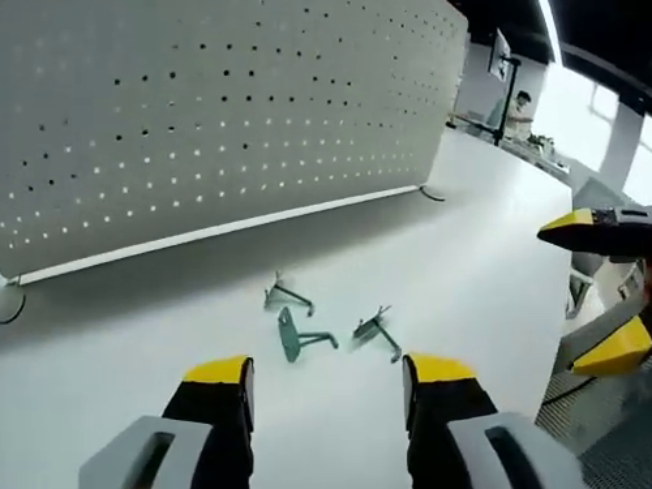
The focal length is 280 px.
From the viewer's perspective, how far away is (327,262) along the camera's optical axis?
299mm

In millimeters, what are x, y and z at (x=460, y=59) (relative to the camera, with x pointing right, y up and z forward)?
(255, 342, 385)

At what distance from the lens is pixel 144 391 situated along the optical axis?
14.4 cm

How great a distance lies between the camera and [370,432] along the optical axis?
15.7 cm

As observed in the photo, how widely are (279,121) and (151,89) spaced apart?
0.141 metres

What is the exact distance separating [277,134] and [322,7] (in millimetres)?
156

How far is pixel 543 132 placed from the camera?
351.8 centimetres

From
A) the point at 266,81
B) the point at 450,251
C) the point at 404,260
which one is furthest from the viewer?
the point at 450,251

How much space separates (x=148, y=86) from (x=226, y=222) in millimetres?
176

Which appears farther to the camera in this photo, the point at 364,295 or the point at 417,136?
the point at 417,136

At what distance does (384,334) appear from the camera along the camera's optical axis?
22.2cm

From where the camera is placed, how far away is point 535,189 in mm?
809

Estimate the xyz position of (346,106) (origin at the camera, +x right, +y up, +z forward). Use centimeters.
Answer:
(2.5, 17.1, 31.2)

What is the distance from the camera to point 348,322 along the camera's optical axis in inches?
9.32

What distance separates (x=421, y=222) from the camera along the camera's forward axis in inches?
16.29

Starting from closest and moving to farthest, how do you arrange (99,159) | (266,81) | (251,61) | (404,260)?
(99,159), (251,61), (266,81), (404,260)

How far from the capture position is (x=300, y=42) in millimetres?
228

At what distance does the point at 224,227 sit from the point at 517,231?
0.525 meters

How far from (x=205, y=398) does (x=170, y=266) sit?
0.705 ft

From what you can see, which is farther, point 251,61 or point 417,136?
point 417,136

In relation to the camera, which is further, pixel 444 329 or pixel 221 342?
pixel 444 329

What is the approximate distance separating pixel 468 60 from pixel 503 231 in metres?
5.249

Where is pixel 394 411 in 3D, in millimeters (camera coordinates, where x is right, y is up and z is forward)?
(50, -123, 171)
